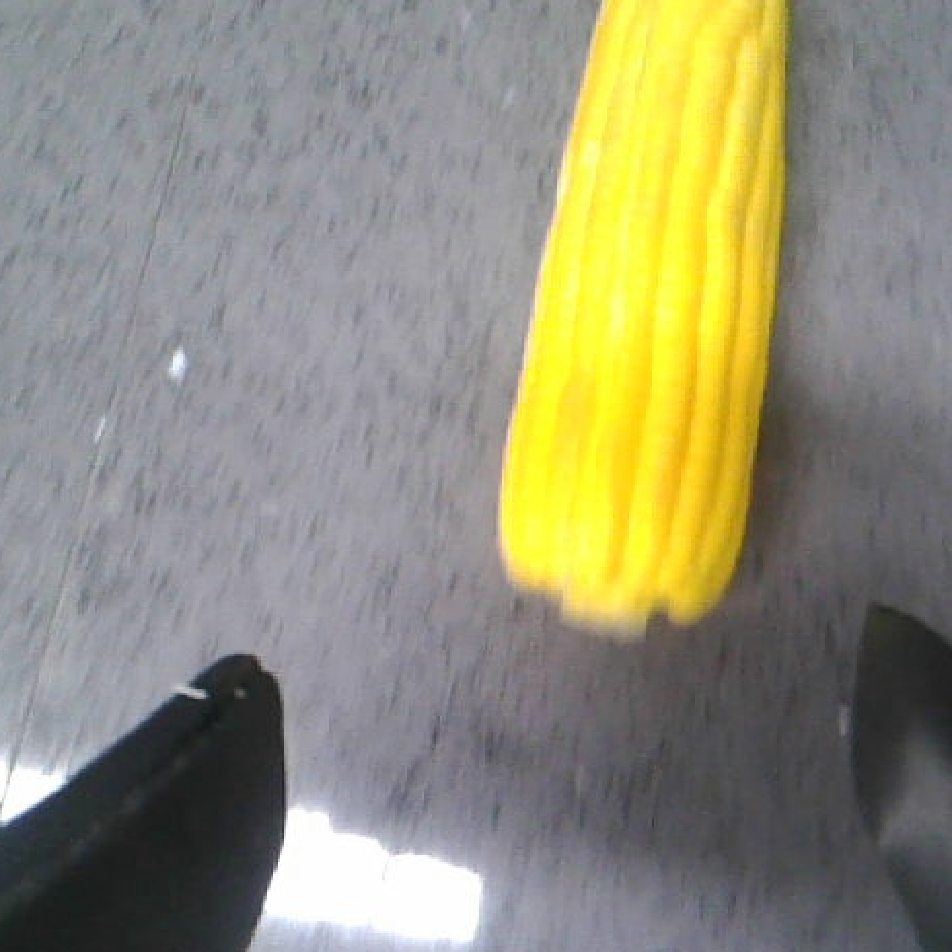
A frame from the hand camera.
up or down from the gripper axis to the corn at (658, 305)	up
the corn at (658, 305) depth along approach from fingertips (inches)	4.0
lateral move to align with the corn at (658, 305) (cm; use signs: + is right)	1.7
